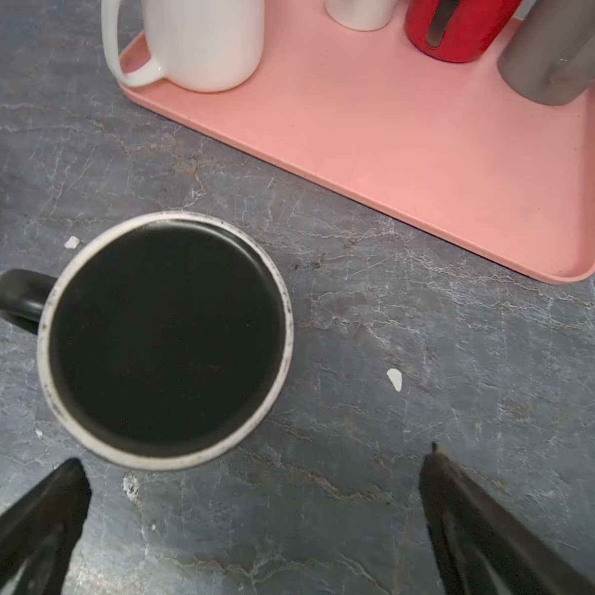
Question: If the pink tray near [414, 133] slid sideways at a constant speed, which way, left or right, would get it out of the photo sooner?
[A] left
[B] right
Answer: [B]

Question: Would swinging the camera left bring the white mug near [202, 35] closer to the middle of the image?
[A] no
[B] yes
Answer: [B]

Question: Placing a thin print of this photo face up on a lightbox and looking down, which side would the pink tray near [414, 133] appear on: right or left?
[A] right
[B] left
Answer: [A]

